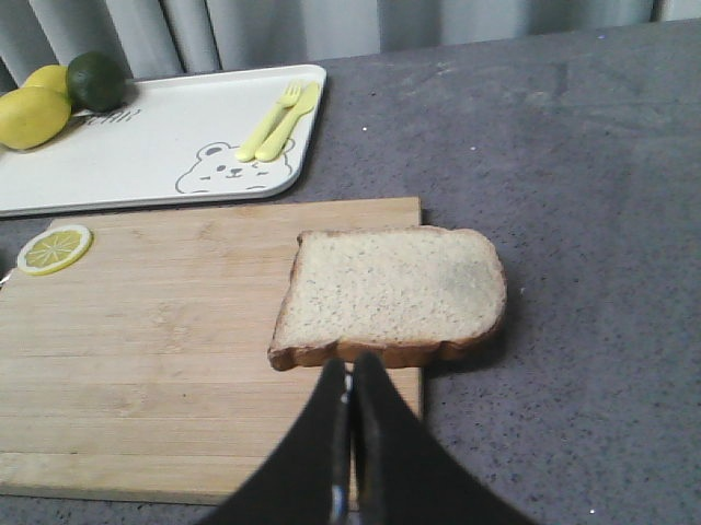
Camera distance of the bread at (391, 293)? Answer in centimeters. about 33.3 centimeters
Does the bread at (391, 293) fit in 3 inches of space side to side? no
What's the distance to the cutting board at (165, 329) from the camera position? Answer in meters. about 0.363 meters
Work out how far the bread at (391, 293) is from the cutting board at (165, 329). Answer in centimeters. about 15.4 centimeters
